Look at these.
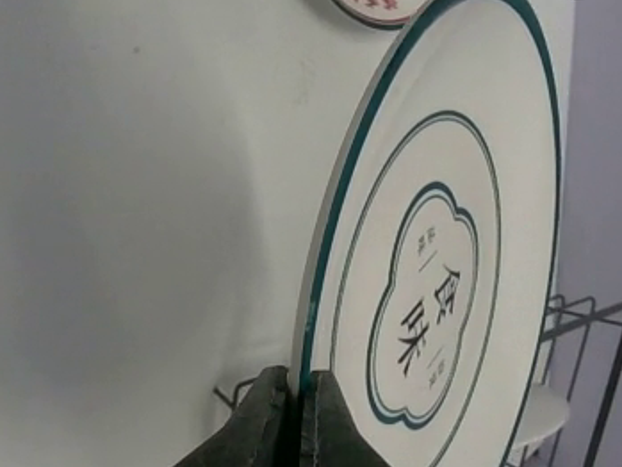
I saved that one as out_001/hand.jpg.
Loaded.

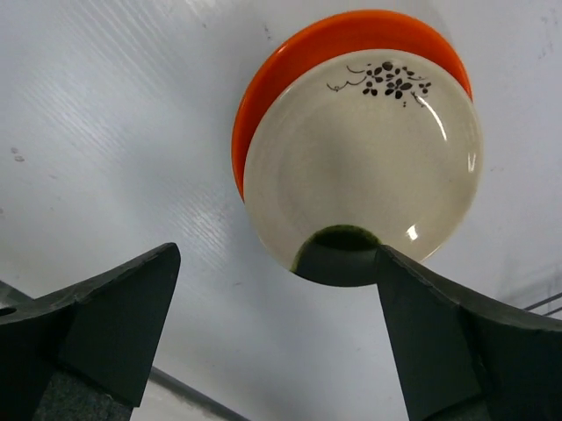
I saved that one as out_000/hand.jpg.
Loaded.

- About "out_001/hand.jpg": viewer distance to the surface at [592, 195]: 680mm
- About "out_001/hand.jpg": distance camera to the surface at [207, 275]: 425mm
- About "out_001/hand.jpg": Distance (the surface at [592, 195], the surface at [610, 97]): 99mm
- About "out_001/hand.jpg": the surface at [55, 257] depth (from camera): 357mm
